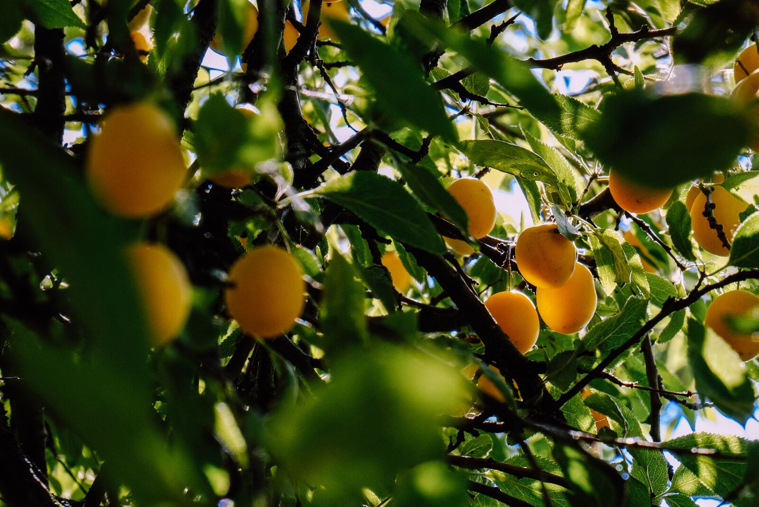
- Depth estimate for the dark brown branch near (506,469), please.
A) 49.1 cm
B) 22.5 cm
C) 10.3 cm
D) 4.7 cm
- A
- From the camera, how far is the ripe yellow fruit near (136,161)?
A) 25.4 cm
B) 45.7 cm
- A
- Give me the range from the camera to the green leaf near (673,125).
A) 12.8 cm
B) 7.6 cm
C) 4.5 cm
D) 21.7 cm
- D
